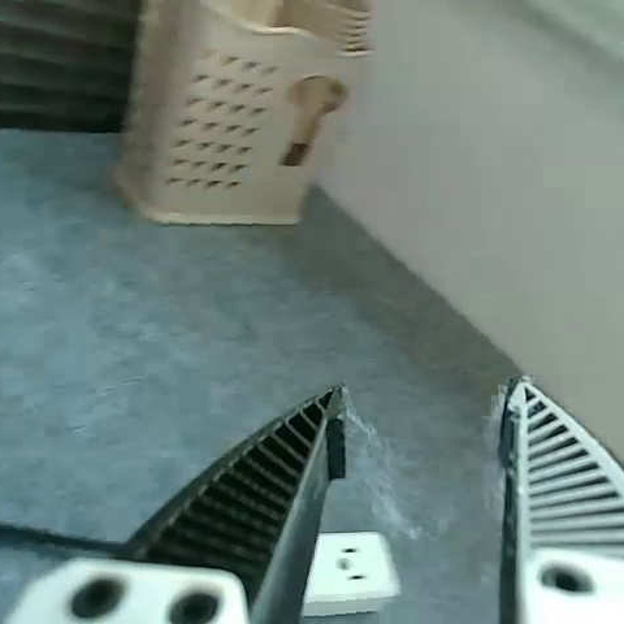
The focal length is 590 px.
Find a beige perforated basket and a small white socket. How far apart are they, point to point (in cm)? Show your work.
Beige perforated basket: at (233, 112), depth ≈ 39.9 cm
Small white socket: at (346, 572), depth ≈ 25.9 cm
Gap in the image plane ≈ 26.4 cm
Depth gap = 39.9 - 25.9 = 14.0 cm
Distance = √(gap in the image plane² + depth gap²) = √(26.4² + 14.0²) = 29.9 cm
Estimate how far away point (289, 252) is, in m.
0.48
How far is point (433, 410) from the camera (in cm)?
40.7
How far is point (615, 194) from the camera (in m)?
0.43
